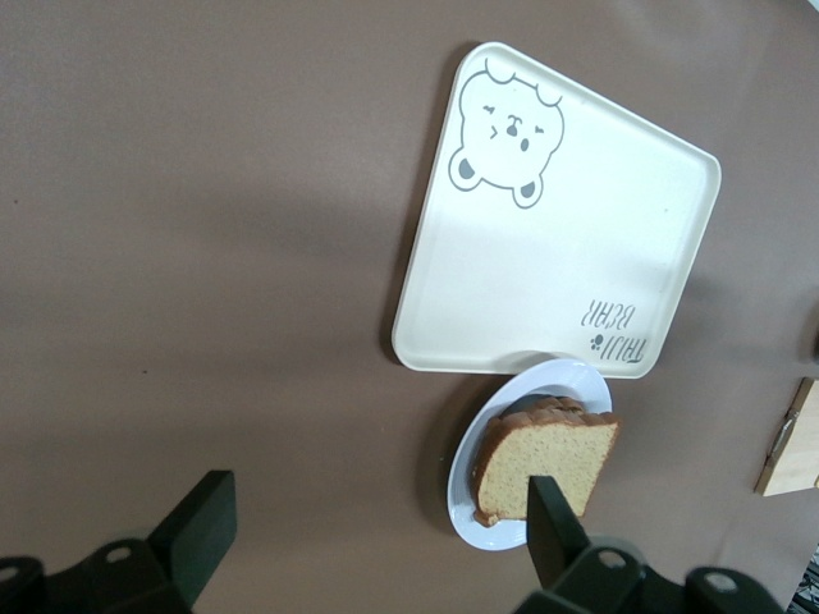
Q1. How much further along its pointing direction must the tool tip go to reach the level of the bread? A rough figure will do.
A1. 0.29 m.

Q2. How much further along its pointing direction must the tool tip go to reach the level of the pale round plate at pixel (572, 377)? A rough figure will do.
A2. 0.34 m.

Q3. Does the bread appear on the left or right relative to the tool tip?
A3. Looks like right.

Q4. teleop check: sideways distance from claw to the pale round plate? A rough figure will do.
A4. Best guess: 0.17 m to the right.

